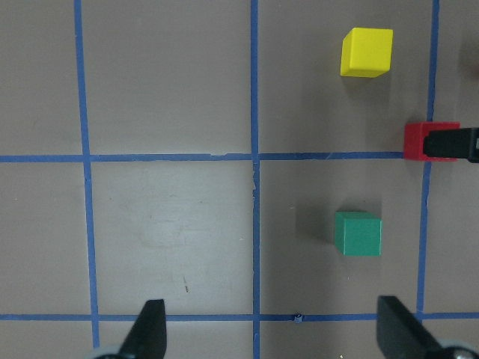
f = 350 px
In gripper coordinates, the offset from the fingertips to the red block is 8.3 inches right, 3.5 inches up and 11.8 inches forward.
